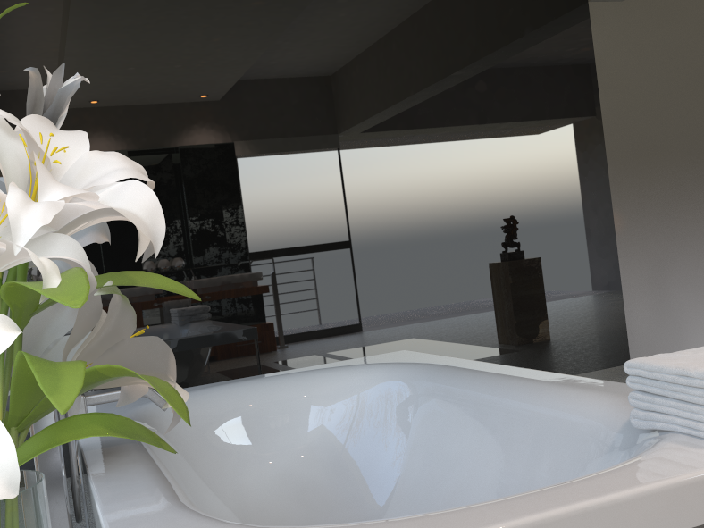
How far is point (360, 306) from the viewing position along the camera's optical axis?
14.6 ft

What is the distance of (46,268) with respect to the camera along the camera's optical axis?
0.62 metres

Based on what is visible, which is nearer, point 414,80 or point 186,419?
point 186,419

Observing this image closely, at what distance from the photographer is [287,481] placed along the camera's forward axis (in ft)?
9.00

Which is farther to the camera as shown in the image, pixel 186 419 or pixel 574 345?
pixel 574 345

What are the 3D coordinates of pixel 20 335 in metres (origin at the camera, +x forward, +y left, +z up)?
(0.76, 0.32, -0.07)

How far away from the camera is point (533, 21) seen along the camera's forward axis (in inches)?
195

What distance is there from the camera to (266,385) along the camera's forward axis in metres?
2.88

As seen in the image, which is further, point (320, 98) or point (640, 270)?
point (640, 270)

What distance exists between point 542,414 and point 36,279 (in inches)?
106

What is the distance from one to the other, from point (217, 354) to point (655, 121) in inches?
127

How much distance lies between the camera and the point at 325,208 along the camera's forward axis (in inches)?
173

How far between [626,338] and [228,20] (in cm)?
313

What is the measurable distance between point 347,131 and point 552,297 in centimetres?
164

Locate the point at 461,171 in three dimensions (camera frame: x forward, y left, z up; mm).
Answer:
(4722, -644, 543)

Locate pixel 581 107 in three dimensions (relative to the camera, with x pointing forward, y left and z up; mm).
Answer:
(5058, -1435, 980)

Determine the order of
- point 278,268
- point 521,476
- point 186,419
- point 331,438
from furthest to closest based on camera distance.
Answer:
point 278,268 > point 331,438 > point 521,476 > point 186,419

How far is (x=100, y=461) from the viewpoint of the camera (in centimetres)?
186

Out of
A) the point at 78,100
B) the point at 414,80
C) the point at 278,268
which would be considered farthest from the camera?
the point at 414,80

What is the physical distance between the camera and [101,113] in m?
3.96

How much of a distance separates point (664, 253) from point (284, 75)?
2751 millimetres

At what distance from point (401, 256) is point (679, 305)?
203 cm

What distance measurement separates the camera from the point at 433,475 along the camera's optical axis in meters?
2.48
